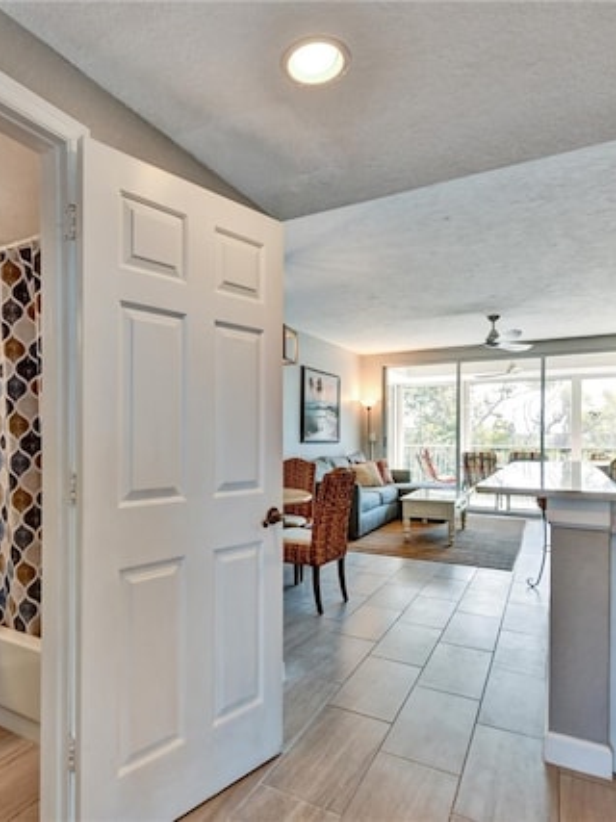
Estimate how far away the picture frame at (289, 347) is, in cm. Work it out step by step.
Edge pixels: (290, 327), (290, 365)
Actual size ≈ 32.5 cm
Size in the image = 365 - 327 = 38 px
Focal length ≈ 500 px
Depth = focal length · actual size / size in the image = 500 · 32.5 / 38 = 427.6 cm
